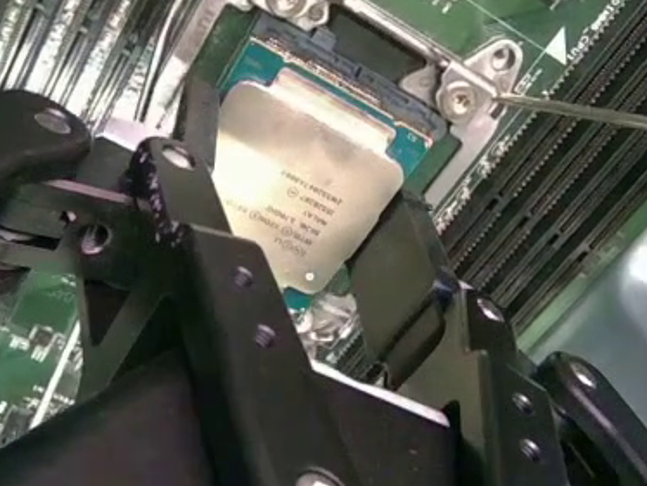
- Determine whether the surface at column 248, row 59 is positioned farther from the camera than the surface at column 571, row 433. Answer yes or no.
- yes
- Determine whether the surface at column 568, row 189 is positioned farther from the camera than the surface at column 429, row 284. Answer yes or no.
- yes
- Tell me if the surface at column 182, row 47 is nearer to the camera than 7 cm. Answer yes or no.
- no
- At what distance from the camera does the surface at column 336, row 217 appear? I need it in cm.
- ~15.1 cm
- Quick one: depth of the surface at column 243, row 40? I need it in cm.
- ~15.1 cm
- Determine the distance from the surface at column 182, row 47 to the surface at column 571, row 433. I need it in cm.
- ~10.9 cm
